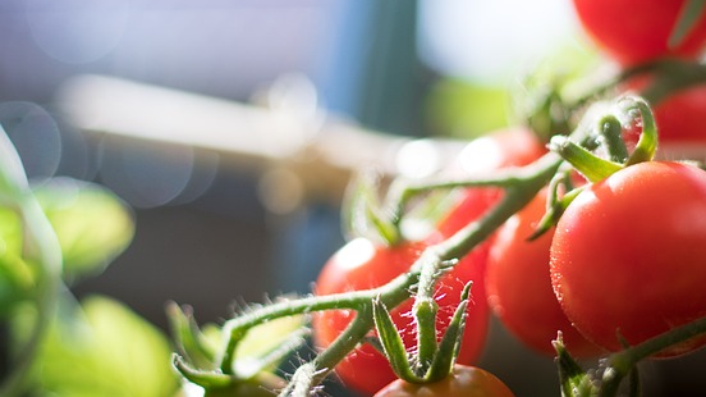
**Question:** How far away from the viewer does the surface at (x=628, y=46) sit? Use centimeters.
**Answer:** 27.4 centimeters

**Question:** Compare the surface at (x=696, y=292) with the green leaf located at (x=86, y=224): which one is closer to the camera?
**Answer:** The surface at (x=696, y=292)

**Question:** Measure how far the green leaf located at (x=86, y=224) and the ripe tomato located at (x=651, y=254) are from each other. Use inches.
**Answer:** 6.1 inches

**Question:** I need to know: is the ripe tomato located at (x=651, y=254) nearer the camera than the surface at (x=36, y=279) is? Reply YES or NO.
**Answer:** YES

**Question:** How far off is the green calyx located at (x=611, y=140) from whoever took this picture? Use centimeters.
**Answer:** 20.2 centimeters

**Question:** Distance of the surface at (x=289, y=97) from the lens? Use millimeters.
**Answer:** 407 millimeters

